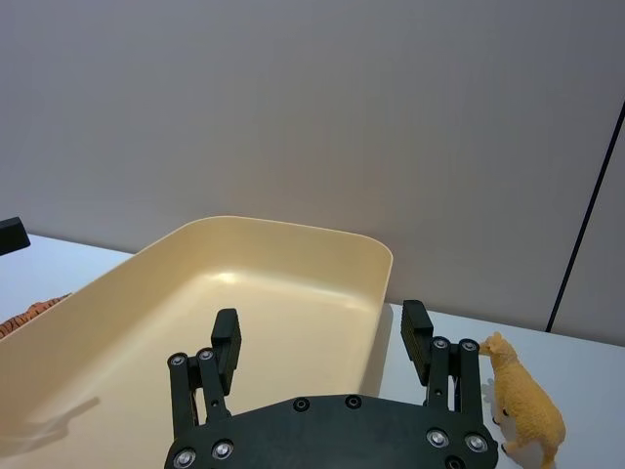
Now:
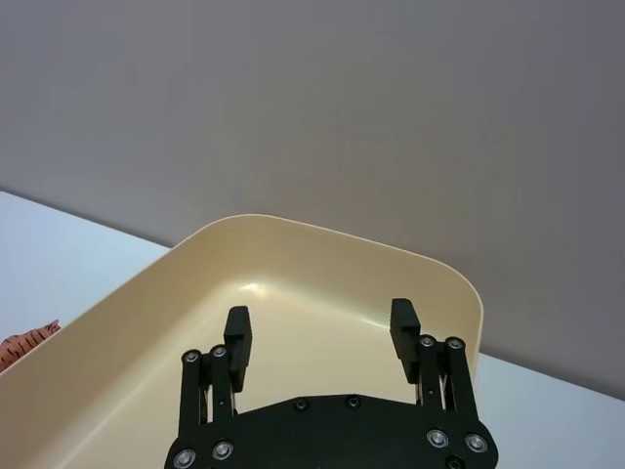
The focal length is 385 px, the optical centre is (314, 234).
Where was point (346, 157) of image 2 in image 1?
[293, 165]
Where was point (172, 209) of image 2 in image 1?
[150, 222]
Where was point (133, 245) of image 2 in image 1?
[112, 258]
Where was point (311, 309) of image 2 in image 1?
[271, 288]
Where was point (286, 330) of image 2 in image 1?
[254, 303]
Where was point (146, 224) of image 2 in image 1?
[125, 238]
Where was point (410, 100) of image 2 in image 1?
[333, 122]
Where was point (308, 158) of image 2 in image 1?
[265, 168]
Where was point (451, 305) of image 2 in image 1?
[375, 265]
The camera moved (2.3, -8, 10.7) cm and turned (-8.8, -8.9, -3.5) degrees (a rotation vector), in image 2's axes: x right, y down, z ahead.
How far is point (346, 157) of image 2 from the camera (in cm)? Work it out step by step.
Same point in image 1: (293, 165)
Lens distortion: small
With the camera's turn undone = (293, 165) rotated by (8.8, 8.9, 3.5) degrees = (360, 102)
Parallax in y = 102 − 157 = -55 px
Pixels from centre = 102 − 234 = -132 px
Depth = (focal length × move down − pixels from centre × move ahead) ÷ parallax = (385 × (-8) − (-132) × 10.7) ÷ (-55) = (-3080 − (-1412.4)) ÷ (-55) = -1667.6 ÷ (-55) = 30.3 cm
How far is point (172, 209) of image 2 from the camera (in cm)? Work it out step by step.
Same point in image 1: (150, 222)
Lens distortion: small
With the camera's turn undone = (150, 222) rotated by (8.8, 8.9, 3.5) degrees = (217, 156)
Parallax in y = 156 − 209 = -53 px
Pixels from centre = 156 − 234 = -78 px
Depth = (focal length × move down − pixels from centre × move ahead) ÷ parallax = (385 × (-8) − (-78) × 10.7) ÷ (-53) = (-3080 − (-834.6)) ÷ (-53) = -2245.4 ÷ (-53) = 42.4 cm
